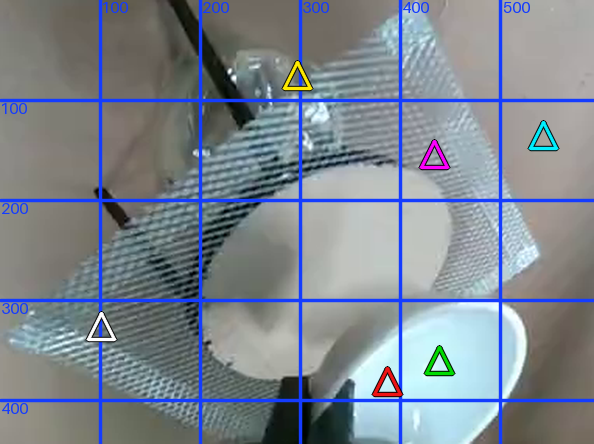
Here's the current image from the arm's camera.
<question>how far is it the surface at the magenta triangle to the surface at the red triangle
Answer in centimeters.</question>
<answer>Approximately 6.5 cm.</answer>
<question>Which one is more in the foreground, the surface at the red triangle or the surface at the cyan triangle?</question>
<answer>I'd say the surface at the red triangle.</answer>
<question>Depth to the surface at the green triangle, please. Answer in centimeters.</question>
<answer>It's roughly 16.5 cm from the lens.</answer>
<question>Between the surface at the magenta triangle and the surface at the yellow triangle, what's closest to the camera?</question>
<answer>The nearer one is the surface at the magenta triangle.</answer>
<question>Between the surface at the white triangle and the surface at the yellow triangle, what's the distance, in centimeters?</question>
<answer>Estimated: 16.6 cm.</answer>
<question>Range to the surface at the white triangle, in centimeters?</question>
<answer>It's roughly 15.8 cm from the lens.</answer>
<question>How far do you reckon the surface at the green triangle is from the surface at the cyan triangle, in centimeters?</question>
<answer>The distance is about 26.9 cm.</answer>
